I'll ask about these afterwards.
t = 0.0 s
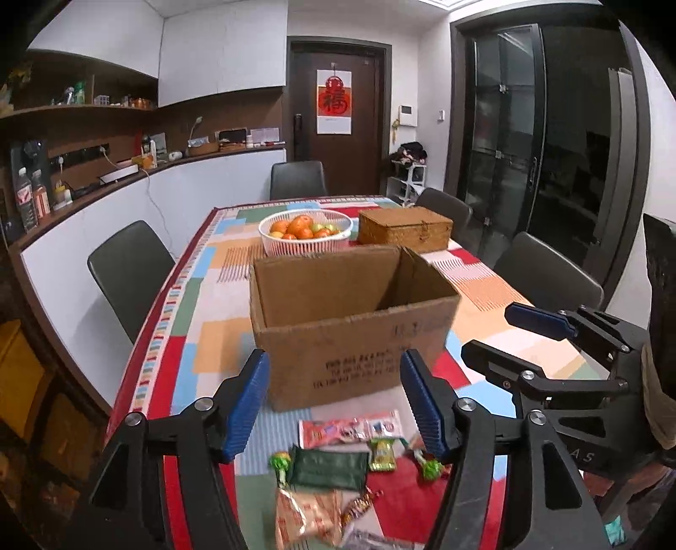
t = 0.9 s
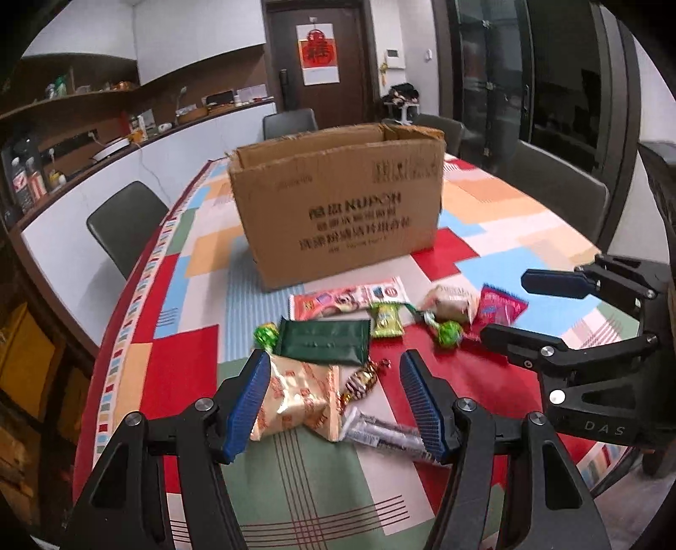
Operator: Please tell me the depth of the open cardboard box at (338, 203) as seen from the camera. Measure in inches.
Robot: 10.0in
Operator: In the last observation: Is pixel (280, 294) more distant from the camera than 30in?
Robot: no
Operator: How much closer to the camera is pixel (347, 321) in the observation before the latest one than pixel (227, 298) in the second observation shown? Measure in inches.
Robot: 2.7in
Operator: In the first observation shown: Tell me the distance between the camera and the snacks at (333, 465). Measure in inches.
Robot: 9.6in
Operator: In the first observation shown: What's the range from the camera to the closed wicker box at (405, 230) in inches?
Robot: 25.4in
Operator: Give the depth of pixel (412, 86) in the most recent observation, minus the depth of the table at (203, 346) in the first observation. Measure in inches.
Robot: 53.2in
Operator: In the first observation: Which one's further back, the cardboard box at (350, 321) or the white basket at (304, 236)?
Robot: the white basket
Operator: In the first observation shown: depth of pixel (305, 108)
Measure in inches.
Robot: 78.0in
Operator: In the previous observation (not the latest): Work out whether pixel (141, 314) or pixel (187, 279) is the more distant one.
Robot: pixel (141, 314)
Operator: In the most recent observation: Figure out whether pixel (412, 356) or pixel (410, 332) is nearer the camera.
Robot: pixel (412, 356)
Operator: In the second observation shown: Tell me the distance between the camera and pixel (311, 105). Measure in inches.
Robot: 79.0in
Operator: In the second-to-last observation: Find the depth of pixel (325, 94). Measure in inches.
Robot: 76.1in
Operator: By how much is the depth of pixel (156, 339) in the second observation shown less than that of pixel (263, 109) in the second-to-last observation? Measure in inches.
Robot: 58.5in
